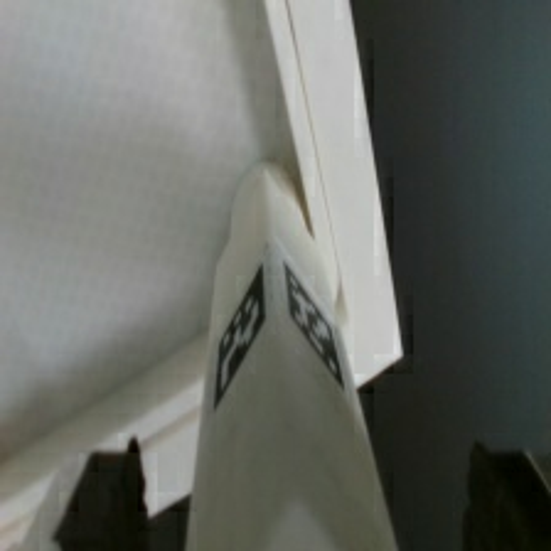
### Say how far the spot at column 25, row 121 is from the spot at column 55, row 281. In cm, please. Digits only.
4.2

### How far apart, point to point, are the spot at column 261, row 325 and the spot at column 3, row 38 in cm? Digits only.
13.8

### How far is the spot at column 25, row 121 from me, looking through this camera in cm? Digits only.
16.5

### farther from camera: the spot at column 55, row 281 or the spot at column 453, row 512?
spot at column 453, row 512

